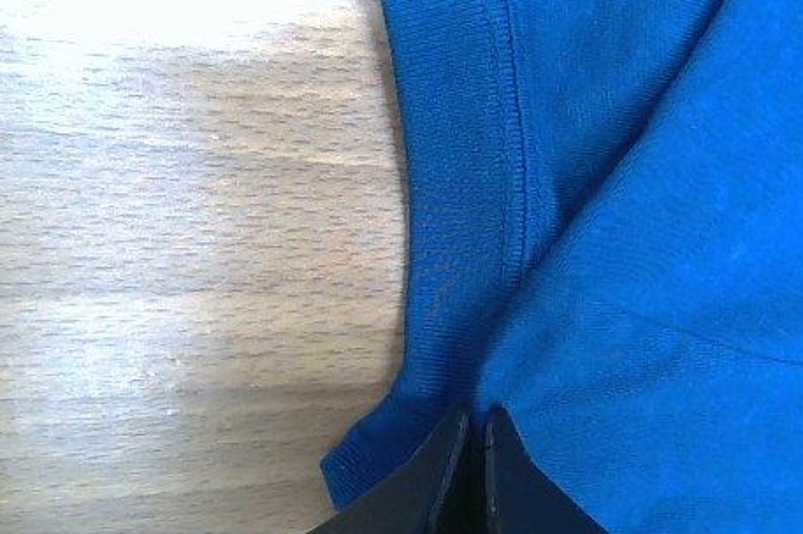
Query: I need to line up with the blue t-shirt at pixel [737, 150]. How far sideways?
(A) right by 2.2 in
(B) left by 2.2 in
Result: A
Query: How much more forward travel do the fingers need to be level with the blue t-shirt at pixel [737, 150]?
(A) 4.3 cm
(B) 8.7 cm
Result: A
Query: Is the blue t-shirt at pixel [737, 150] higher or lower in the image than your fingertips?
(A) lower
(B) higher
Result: B
